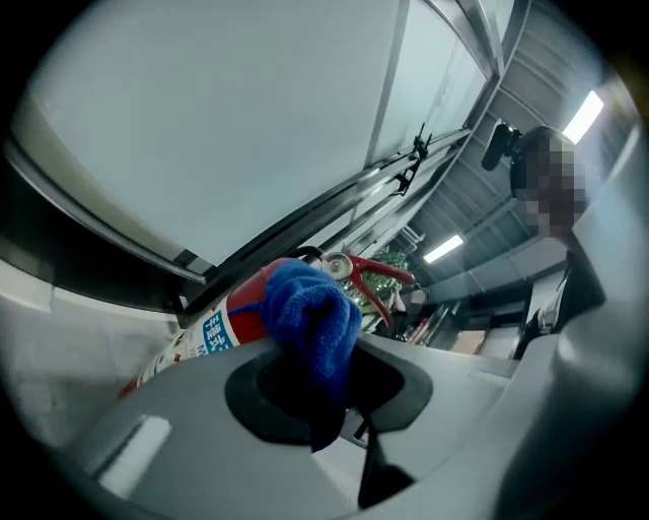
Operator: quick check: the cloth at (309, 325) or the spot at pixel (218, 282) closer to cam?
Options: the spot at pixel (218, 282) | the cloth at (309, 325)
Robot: the cloth at (309, 325)
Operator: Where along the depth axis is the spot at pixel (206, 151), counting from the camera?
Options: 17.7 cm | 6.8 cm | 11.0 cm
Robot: 17.7 cm
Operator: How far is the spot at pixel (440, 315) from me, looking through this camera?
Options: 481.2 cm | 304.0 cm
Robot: 304.0 cm
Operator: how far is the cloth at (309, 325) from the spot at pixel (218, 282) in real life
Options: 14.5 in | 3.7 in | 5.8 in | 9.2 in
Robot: 14.5 in
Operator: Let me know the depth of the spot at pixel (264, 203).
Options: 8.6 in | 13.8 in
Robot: 13.8 in
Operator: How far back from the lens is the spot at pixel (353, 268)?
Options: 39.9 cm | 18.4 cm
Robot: 18.4 cm
